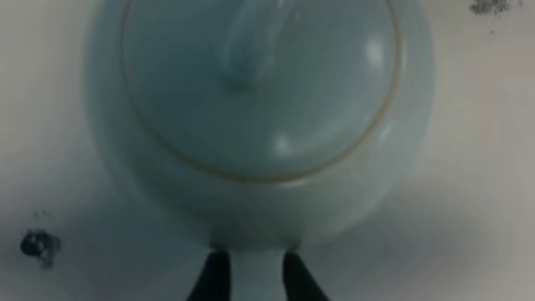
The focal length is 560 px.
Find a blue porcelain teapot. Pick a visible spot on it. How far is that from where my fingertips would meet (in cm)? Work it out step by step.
Where the fingertips would meet: pixel (258, 272), depth ≈ 12.4 cm
Blue porcelain teapot: pixel (257, 67), depth ≈ 16.4 cm
Forward = object depth - fingertip depth = 16.4 - 12.4 = 4.0 cm
Right of the fingertips ≈ 0.1 cm
Down from the fingertips ≈ -5.0 cm
Distance = sqrt(forward^2 + right^2 + down^2) = sqrt(4.0^2 + 0.1^2 + (-5.0)^2) = 6.4 cm
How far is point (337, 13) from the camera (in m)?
0.17
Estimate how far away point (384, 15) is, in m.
0.17
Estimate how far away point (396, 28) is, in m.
0.17
